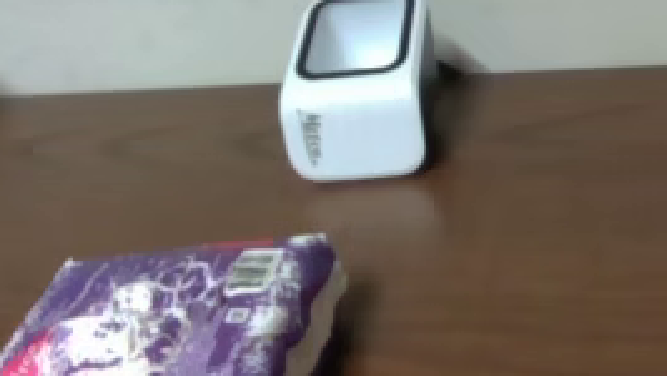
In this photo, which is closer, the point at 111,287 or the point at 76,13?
the point at 111,287

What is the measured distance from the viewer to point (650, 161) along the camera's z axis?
18.09 inches

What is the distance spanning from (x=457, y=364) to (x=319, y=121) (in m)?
0.20

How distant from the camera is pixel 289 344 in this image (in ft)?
1.06

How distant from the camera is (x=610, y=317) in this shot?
356mm

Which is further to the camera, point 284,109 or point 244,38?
point 244,38

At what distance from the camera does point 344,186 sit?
0.53 meters

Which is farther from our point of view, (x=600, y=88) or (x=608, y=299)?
(x=600, y=88)

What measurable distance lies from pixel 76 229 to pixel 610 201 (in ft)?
1.10

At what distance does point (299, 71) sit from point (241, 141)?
113 mm

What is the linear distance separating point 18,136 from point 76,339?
427 millimetres

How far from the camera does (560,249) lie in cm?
40.9

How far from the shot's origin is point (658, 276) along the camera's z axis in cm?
37.0

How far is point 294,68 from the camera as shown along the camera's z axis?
0.52 meters

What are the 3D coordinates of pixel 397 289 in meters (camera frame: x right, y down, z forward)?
(0.033, 0.051, 0.416)

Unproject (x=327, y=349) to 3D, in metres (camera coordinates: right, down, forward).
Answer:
(-0.001, 0.070, 0.361)

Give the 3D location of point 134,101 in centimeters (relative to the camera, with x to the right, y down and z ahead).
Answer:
(-16.3, -7.4, 74.1)

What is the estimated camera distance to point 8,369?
13.38 inches

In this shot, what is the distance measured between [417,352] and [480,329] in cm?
3.1

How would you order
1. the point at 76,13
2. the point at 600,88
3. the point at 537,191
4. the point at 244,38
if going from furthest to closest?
the point at 76,13, the point at 244,38, the point at 600,88, the point at 537,191

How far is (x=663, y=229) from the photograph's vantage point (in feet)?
1.31

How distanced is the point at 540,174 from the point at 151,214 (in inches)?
9.76

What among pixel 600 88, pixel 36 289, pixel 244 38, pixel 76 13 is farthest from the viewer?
pixel 76 13
